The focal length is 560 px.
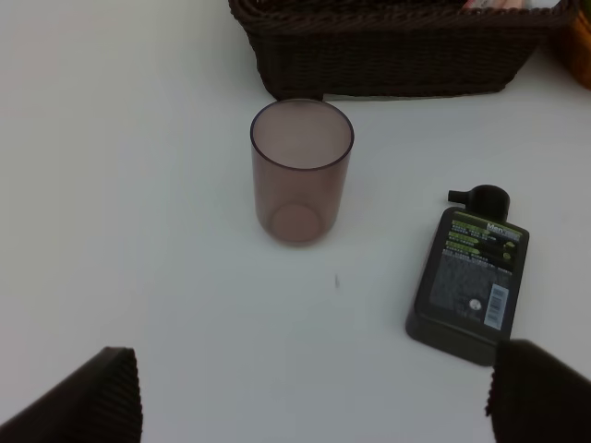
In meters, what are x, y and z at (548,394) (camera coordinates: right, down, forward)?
(0.043, 0.029, 0.098)

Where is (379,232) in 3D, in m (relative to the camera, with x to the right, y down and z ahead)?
(0.063, 0.005, 0.450)

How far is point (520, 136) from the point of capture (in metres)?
0.517

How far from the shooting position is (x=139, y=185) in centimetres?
46.4

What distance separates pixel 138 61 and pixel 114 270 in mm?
234

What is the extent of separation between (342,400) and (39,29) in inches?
18.44

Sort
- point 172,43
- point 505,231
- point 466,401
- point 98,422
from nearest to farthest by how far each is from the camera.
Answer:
point 98,422
point 466,401
point 505,231
point 172,43

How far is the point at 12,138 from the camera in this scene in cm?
48.5

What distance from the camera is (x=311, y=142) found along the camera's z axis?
41.5 cm

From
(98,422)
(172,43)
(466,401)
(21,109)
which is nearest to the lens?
(98,422)

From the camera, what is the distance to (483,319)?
36.9 cm

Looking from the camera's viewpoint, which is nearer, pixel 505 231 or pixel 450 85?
pixel 505 231

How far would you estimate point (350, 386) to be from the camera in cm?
37.7

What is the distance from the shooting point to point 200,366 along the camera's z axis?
14.95 inches

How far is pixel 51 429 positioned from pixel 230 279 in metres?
0.333

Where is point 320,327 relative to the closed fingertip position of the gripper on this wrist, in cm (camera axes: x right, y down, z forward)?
(1.1, 4.3, 27.7)

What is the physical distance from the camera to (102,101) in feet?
1.690

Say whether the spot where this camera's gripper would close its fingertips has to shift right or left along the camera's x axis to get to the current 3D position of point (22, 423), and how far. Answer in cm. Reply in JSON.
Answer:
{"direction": "left", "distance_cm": 4.7}

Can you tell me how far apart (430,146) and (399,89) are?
64mm

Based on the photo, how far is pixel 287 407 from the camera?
0.367 m

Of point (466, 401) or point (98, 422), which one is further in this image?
point (466, 401)

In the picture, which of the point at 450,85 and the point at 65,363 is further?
the point at 450,85

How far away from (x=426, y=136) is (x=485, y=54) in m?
0.084

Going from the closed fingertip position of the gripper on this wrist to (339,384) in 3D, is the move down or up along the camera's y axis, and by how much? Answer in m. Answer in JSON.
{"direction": "down", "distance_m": 0.077}

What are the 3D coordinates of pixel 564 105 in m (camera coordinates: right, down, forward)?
(0.253, -0.115, 0.543)

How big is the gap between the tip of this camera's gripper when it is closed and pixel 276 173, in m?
0.246

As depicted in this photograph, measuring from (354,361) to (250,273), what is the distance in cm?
10.0
